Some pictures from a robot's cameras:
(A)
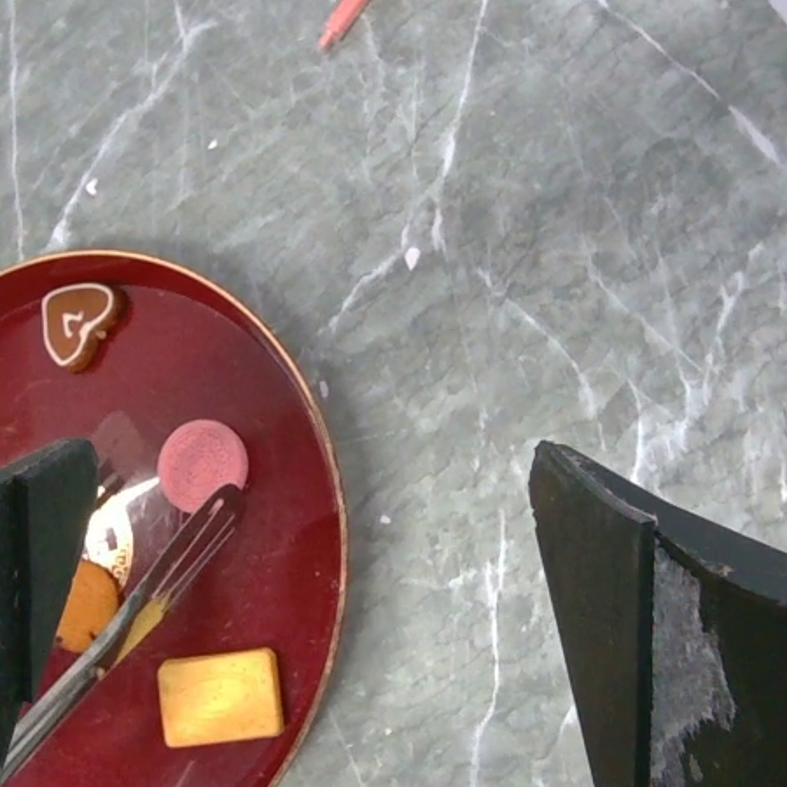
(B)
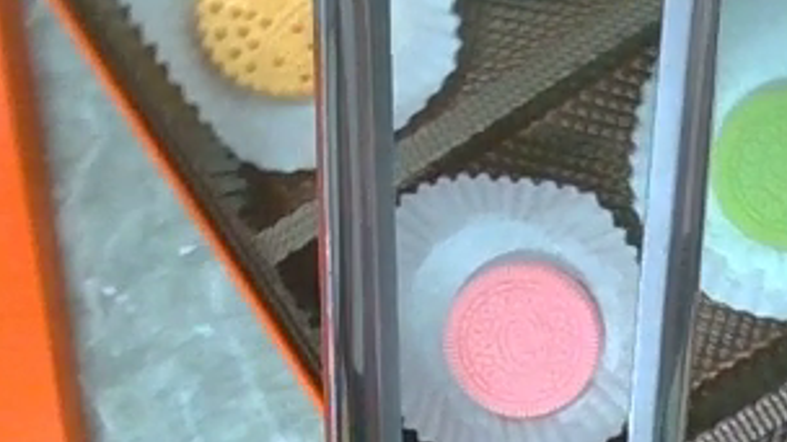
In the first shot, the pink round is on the left.
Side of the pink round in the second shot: right.
